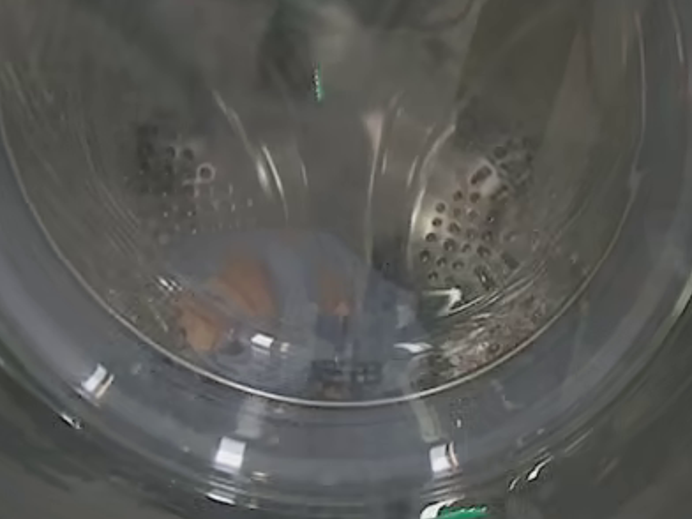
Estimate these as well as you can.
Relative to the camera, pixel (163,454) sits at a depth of 37.9 cm.
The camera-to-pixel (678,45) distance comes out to 31.4 cm.
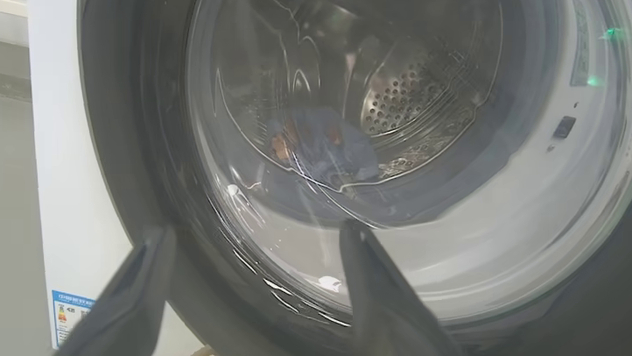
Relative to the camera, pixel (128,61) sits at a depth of 33.3 cm.
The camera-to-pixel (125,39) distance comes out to 32.3 cm.
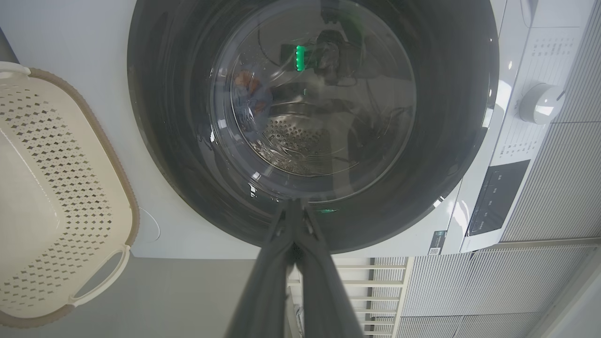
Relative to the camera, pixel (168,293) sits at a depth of 66.8 cm.
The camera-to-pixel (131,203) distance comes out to 40.6 cm.
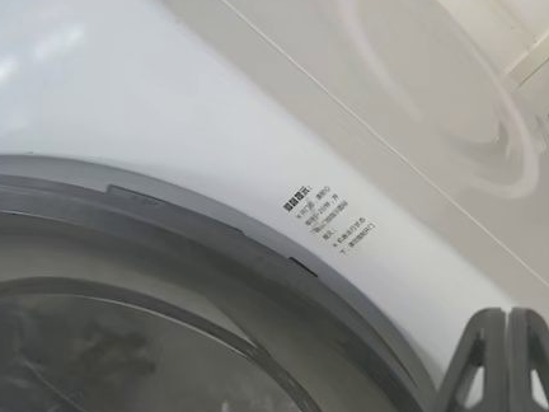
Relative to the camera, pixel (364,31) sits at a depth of 48.6 cm.
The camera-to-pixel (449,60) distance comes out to 59.0 cm.
